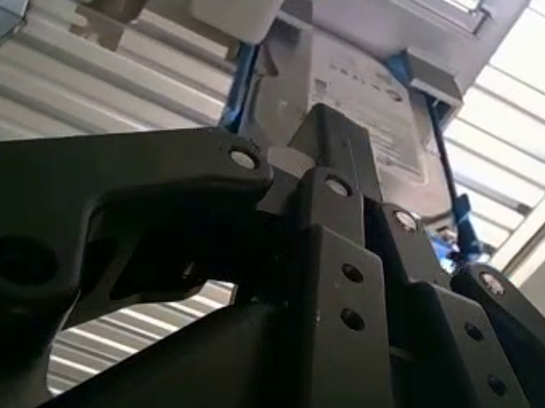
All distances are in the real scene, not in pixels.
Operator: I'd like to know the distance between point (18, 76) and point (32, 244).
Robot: 0.350 metres.
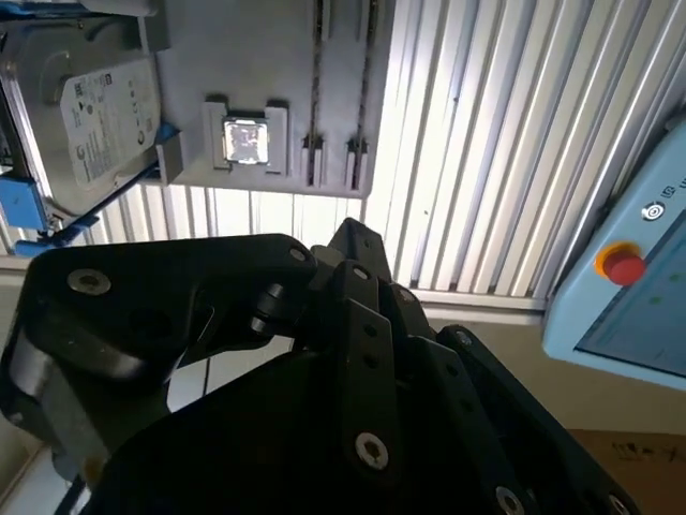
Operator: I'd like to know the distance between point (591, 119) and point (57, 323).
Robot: 0.385 metres.
